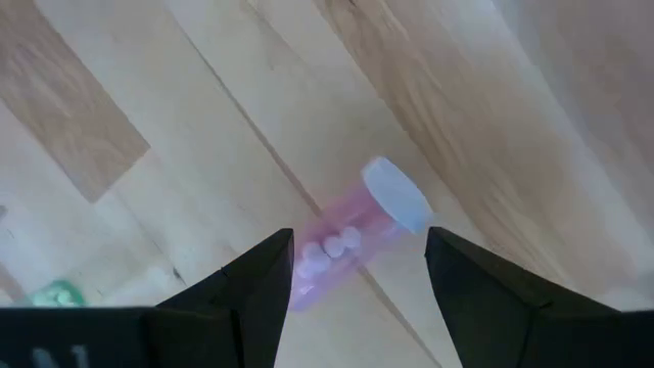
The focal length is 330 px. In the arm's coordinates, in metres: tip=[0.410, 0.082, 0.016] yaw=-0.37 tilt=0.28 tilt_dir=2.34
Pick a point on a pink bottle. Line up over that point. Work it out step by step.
Pink bottle: at (353, 230)
Going straight down, the gripper lands at: (371, 223)
Gap right in the image ≈ -0.007 m
Gap up in the image ≈ -0.004 m
Image right, in the arm's axes = (cos(yaw), sin(yaw)) = (cos(-0.37), sin(-0.37)) = (0.932, -0.362)
Image up, in the arm's axes = (-sin(yaw), cos(yaw)) = (0.362, 0.932)
Move = gap right × image right + gap up × image up = -0.007 × (0.932, -0.362) + (-0.004) × (0.362, 0.932) = (-0.008, -0.001) m
Target = tip + move = (0.410, 0.082) + (-0.008, -0.001) = (0.402, 0.081) m
Length of the move = √((-0.008)² + (-0.001)²) = 0.008 m
Lined up before moving (within 0.02 m)? 0.008 < 0.02, so yes
